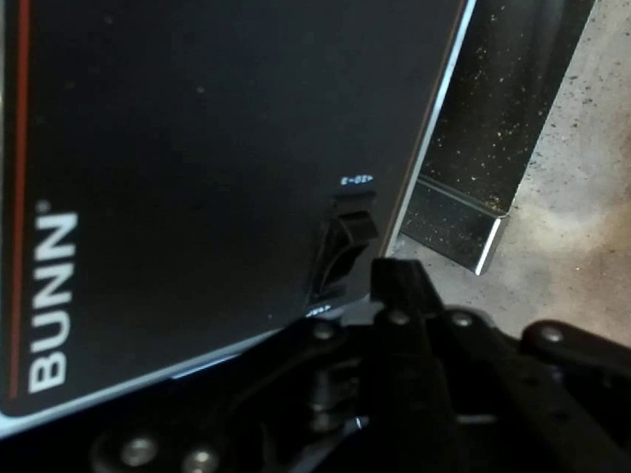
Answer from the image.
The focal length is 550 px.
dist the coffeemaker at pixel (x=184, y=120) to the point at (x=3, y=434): 86 mm
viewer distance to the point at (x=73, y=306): 124 mm
